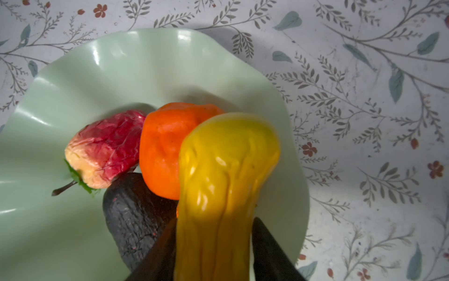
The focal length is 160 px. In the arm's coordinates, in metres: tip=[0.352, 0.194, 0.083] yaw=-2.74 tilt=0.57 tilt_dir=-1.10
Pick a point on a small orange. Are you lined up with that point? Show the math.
Small orange: at (169, 124)
Spot straight below the gripper: (214, 226)
Gap right in the image: about -0.030 m
Gap up in the image: about 0.058 m
Image right, in the arm's axes = (cos(yaw), sin(yaw)) = (cos(-2.74), sin(-2.74)) = (-0.920, -0.391)
Image up, in the arm's axes = (-sin(yaw), cos(yaw)) = (0.391, -0.920)
Move = gap right * image right + gap up * image up = -0.030 * (-0.920, -0.391) + 0.058 * (0.391, -0.920) = (0.050, -0.042) m
New position = tip + move = (0.352, 0.194) + (0.050, -0.042) = (0.402, 0.152) m
Distance to move = sqrt(0.050^2 + (-0.042)^2) = 0.065 m
Lined up (within 0.02 m)? 0.065 >= 0.02, so no
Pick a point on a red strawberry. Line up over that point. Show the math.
Red strawberry: at (102, 150)
Spot straight below the gripper: (214, 226)
Gap right in the image: about -0.088 m
Gap up in the image: about 0.044 m
Image right, in the arm's axes = (cos(yaw), sin(yaw)) = (cos(-2.74), sin(-2.74)) = (-0.920, -0.391)
Image up, in the arm's axes = (-sin(yaw), cos(yaw)) = (0.391, -0.920)
Move = gap right * image right + gap up * image up = -0.088 * (-0.920, -0.391) + 0.044 * (0.391, -0.920) = (0.098, -0.006) m
New position = tip + move = (0.352, 0.194) + (0.098, -0.006) = (0.450, 0.188) m
Distance to move = sqrt(0.098^2 + (-0.006)^2) = 0.098 m
Lined up to begin with (within 0.02 m)? 0.098 >= 0.02, so no
